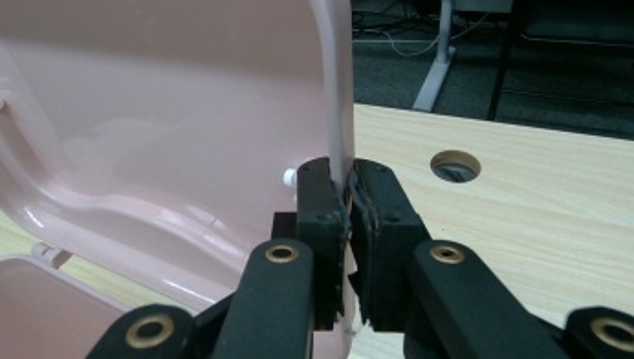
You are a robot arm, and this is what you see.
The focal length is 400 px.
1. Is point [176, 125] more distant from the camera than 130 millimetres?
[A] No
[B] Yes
B
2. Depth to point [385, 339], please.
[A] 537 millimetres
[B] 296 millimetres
B
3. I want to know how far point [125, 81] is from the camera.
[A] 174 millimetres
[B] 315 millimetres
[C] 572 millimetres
A
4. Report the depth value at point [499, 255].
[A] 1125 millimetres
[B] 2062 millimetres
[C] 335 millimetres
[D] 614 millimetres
C
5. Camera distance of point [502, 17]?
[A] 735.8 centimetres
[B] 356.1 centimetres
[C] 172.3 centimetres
C
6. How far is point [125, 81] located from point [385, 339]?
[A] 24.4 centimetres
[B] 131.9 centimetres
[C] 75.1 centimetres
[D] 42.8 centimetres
A
